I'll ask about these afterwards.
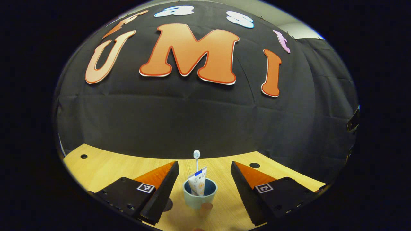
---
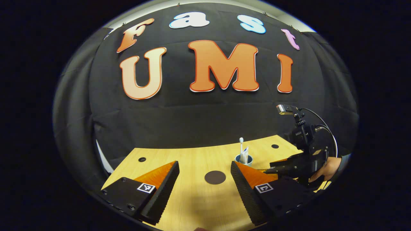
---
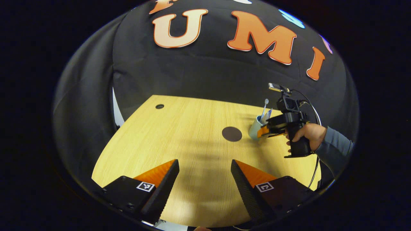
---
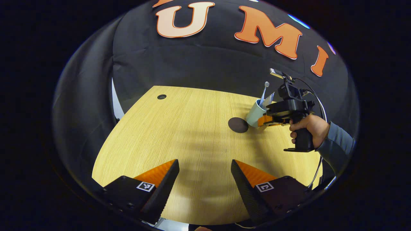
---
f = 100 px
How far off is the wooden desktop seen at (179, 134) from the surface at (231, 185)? 25.4 cm
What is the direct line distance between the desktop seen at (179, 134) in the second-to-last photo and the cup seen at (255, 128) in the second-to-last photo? The distance is about 30.7 cm.
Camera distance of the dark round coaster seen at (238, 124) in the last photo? Estimated at 41.3 cm.
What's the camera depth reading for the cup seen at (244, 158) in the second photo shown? Somewhere near 35.8 cm.
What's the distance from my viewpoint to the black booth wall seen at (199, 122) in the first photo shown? Roughly 40.7 cm.
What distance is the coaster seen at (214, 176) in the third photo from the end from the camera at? 36.1 cm, roughly.
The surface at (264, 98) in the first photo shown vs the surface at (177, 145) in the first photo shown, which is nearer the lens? Looks like the surface at (177, 145) in the first photo shown.
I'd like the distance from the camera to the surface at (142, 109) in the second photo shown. The depth is 49.4 cm.
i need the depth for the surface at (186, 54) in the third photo It's roughly 43.3 cm from the lens.
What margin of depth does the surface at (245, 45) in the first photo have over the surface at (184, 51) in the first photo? 5.6 cm.
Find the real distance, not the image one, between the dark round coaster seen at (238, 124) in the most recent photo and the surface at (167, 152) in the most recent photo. Close to 29.6 cm.
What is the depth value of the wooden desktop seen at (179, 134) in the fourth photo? Roughly 34.9 cm.
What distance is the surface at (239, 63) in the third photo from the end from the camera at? It's about 44.4 cm away.
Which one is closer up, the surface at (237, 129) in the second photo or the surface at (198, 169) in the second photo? Closer: the surface at (198, 169) in the second photo
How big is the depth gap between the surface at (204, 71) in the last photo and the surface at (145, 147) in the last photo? Around 23.0 cm, I think.
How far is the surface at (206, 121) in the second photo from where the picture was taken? About 56.9 cm.
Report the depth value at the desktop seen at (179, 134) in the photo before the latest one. Depth: 39.3 cm.
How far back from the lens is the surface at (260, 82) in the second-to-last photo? Roughly 51.3 cm from the viewpoint.
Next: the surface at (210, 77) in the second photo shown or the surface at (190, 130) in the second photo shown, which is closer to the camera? The surface at (210, 77) in the second photo shown is the nearer one.
